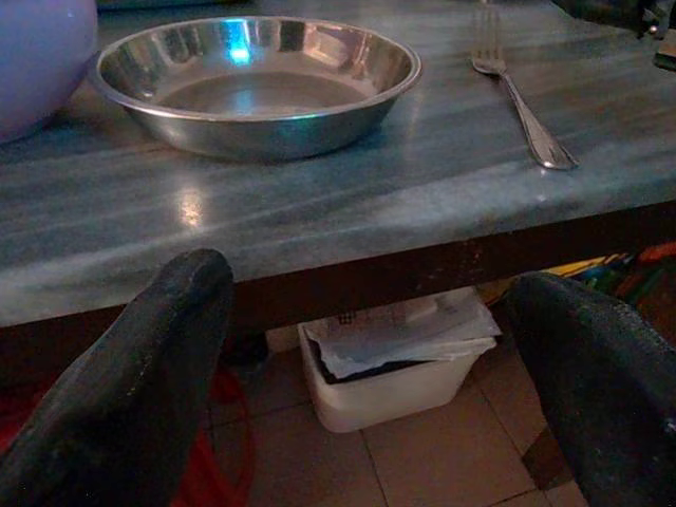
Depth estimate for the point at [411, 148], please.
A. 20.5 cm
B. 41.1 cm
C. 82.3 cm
A. 20.5 cm
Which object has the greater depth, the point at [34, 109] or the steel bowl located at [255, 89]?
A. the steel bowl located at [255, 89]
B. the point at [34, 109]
A. the steel bowl located at [255, 89]
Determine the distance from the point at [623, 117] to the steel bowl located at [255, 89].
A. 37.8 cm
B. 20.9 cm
B. 20.9 cm
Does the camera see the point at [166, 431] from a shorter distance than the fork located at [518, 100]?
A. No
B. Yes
B. Yes
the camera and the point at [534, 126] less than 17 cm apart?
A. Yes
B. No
B. No
